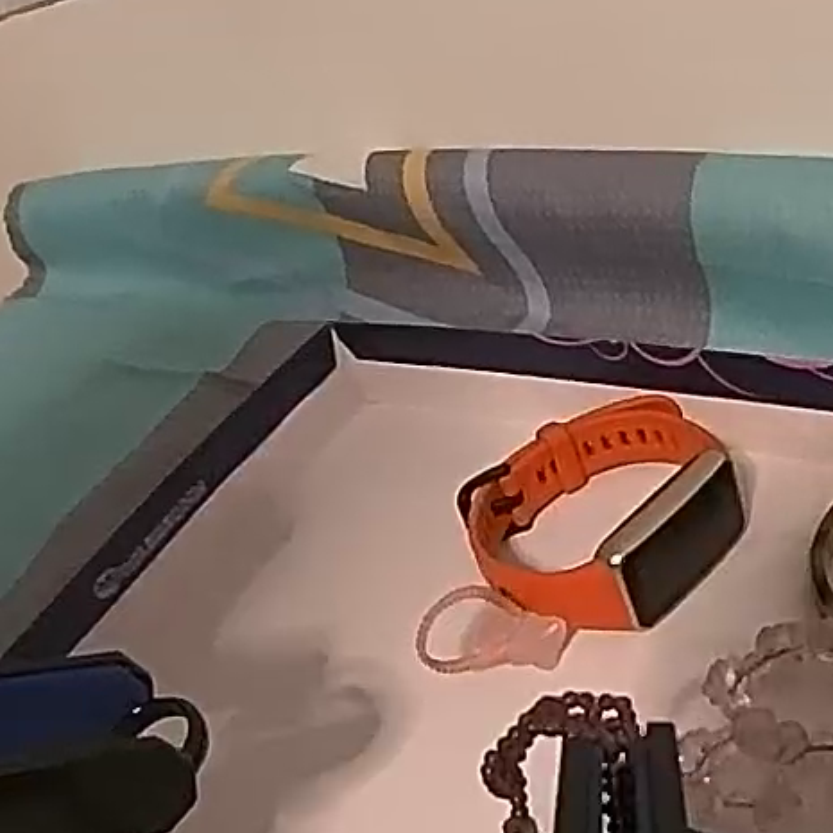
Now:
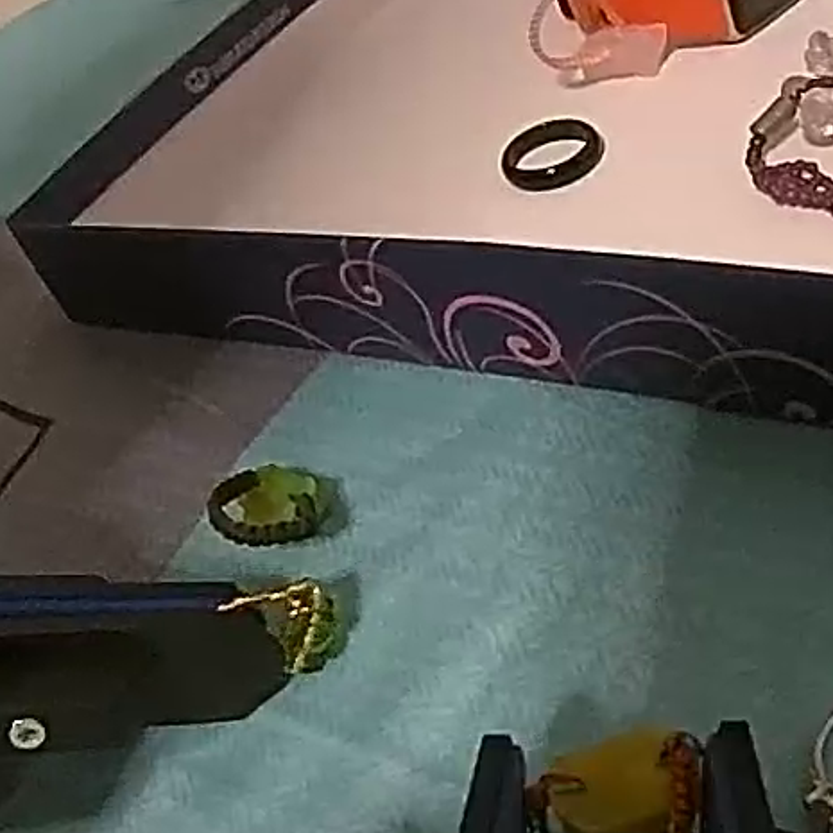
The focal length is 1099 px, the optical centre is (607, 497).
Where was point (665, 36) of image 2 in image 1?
[564, 628]
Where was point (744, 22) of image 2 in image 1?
[649, 610]
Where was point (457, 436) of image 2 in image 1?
out of view
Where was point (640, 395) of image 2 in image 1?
out of view
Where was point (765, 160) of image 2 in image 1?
out of view
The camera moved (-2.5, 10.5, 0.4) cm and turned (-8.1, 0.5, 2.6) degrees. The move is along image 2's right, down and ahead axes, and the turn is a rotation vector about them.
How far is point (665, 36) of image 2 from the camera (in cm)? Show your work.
Same point in image 1: (564, 628)
Lens distortion: too large to triangulate
Depth by eye ≈ 24.6 cm
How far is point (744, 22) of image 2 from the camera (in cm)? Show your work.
Same point in image 1: (649, 610)
Lens distortion: too large to triangulate
Depth by eye ≈ 24.5 cm
